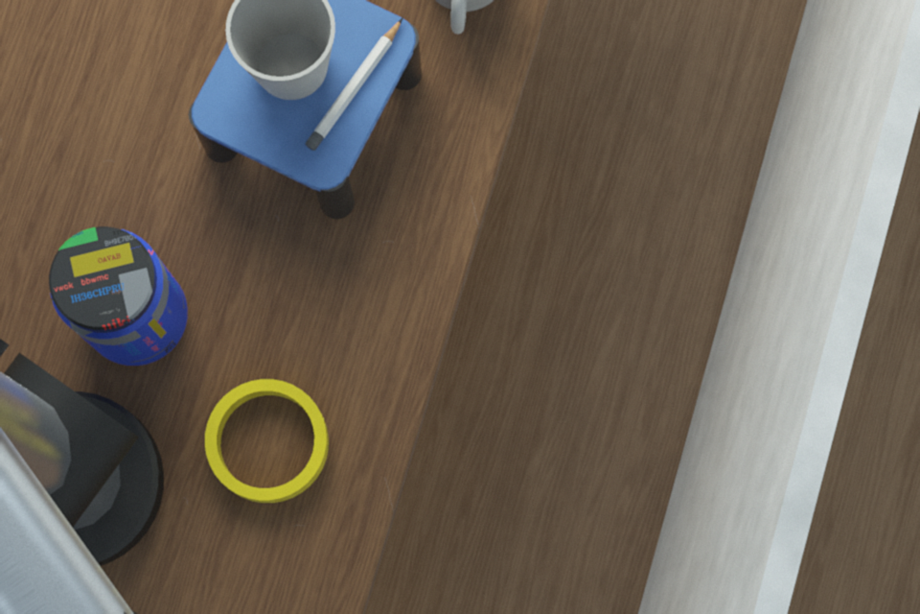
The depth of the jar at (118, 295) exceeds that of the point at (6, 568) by thirty-four centimetres.
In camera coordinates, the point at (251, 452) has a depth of one hundred forty-nine centimetres.
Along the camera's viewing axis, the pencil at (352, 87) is one hundred forty-four centimetres out.
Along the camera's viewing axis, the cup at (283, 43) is one hundred forty-five centimetres out.
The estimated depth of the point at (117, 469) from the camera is one hundred forty-four centimetres.
